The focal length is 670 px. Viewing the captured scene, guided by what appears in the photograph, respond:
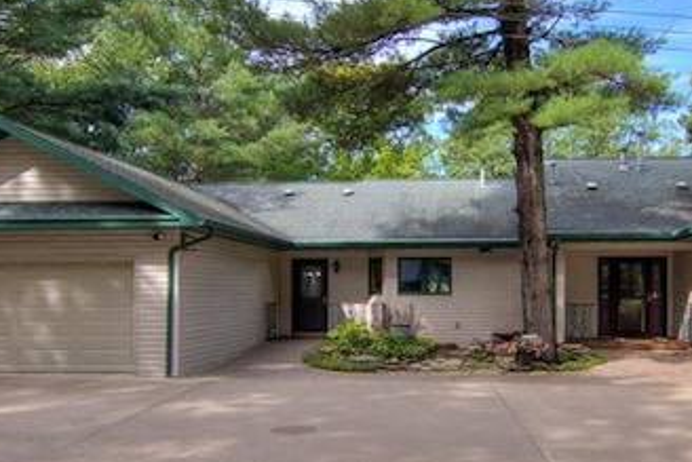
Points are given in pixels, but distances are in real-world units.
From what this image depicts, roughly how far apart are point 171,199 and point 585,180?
11292 mm

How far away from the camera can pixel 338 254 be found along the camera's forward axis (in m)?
17.7

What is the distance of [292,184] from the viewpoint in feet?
69.8

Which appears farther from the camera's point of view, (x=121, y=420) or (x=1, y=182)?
(x=1, y=182)

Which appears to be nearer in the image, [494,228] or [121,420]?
[121,420]

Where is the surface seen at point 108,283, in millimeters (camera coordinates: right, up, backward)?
(-4178, -992, -12705)

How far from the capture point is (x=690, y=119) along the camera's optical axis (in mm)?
22341

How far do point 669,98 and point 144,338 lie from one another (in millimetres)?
10007

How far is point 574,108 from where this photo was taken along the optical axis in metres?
10.5

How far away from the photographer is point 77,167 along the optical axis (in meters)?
12.8

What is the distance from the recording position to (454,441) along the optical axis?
6677mm

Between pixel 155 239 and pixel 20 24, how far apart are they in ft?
34.0

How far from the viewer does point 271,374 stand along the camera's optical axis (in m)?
12.1

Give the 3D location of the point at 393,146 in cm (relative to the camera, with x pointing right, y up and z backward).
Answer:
(260, 432, -3534)

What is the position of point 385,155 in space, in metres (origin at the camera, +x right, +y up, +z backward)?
(2.15, 3.87, -35.27)

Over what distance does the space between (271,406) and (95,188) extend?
19.8 feet

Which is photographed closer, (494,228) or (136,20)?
(494,228)

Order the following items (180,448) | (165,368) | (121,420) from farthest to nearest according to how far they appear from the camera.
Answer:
(165,368) → (121,420) → (180,448)

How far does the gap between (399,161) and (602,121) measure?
84.1 feet

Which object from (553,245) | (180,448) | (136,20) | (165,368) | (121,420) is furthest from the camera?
(136,20)

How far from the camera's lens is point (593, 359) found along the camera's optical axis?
12670 mm

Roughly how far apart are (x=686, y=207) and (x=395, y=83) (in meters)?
8.26

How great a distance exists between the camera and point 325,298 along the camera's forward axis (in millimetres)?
17873
